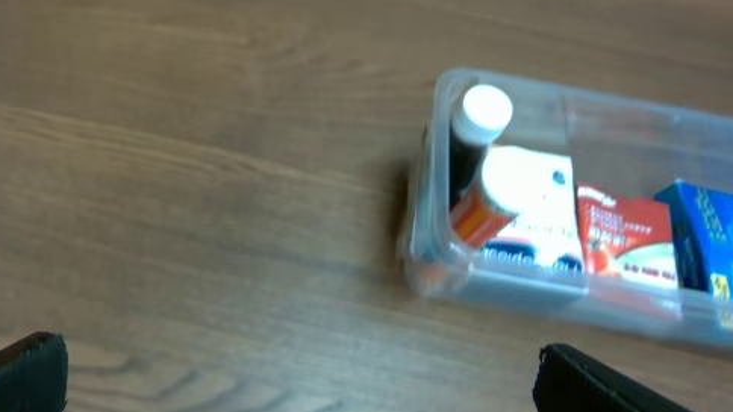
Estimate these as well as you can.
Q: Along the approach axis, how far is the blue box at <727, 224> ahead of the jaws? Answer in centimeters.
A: 24.0 cm forward.
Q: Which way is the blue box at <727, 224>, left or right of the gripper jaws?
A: Right, judging by the image.
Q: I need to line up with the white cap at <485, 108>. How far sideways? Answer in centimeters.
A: Something like 10.7 cm to the right.
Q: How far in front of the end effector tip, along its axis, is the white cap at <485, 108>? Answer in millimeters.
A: 203 mm along the approach axis.
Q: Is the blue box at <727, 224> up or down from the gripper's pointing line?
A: You'd move down.
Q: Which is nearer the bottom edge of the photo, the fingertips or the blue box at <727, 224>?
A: The fingertips are closer to the bottom edge than the blue box at <727, 224>.
